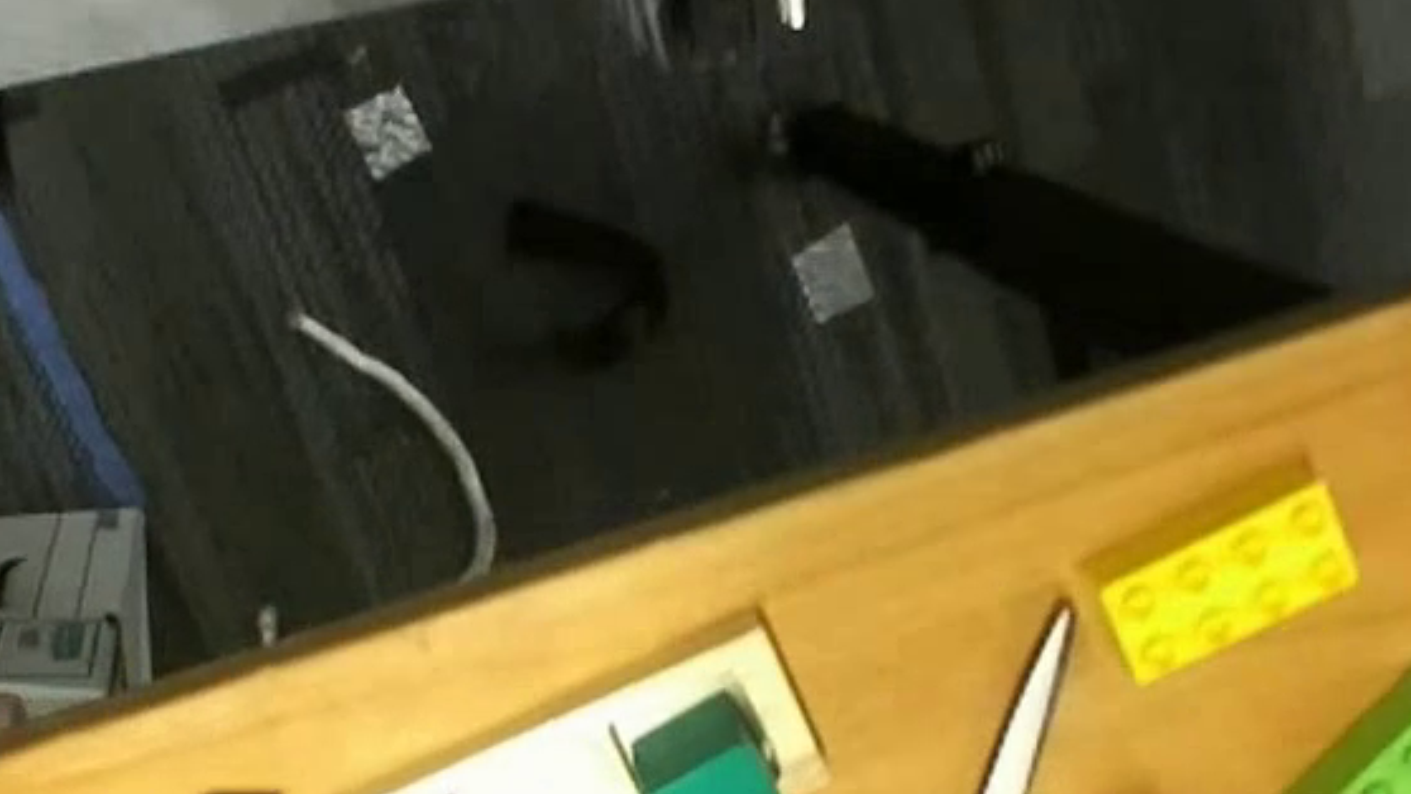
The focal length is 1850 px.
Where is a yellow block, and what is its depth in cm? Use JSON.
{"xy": [1235, 565], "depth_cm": 49.6}
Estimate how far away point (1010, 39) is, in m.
1.343
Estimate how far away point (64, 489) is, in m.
1.432
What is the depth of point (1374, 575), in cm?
51.8
